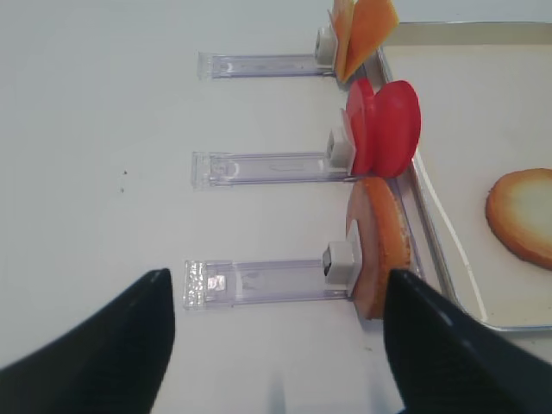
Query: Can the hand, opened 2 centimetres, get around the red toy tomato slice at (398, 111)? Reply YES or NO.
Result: NO
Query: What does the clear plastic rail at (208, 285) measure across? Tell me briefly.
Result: I'd estimate 3.3 centimetres.
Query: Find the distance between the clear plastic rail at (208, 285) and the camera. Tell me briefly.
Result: It's roughly 33.0 centimetres from the lens.
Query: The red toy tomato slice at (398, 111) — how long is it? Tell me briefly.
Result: Roughly 7.9 centimetres at its longest.
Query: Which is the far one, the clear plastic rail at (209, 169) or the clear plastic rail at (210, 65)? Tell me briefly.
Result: The farther one is the clear plastic rail at (210, 65).
